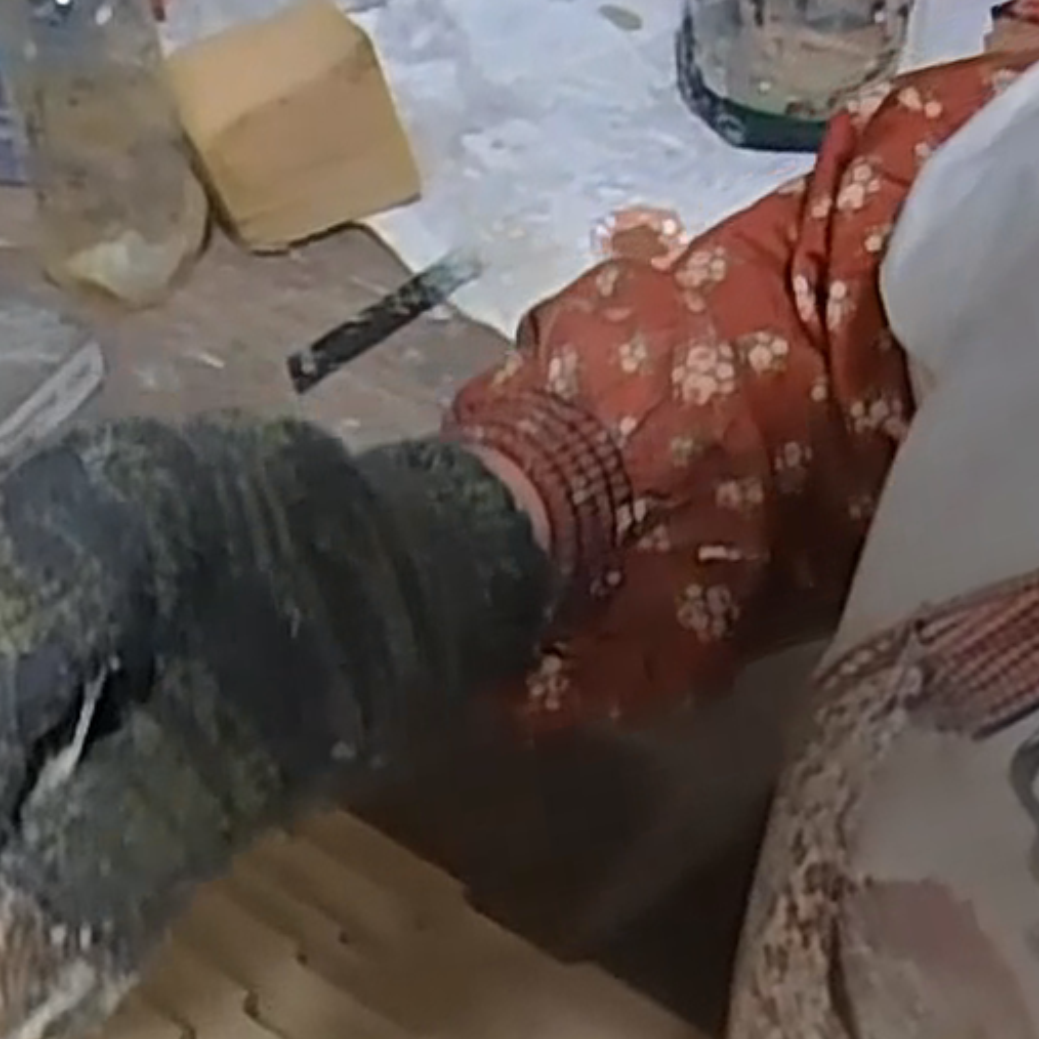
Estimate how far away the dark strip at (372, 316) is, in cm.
58.6
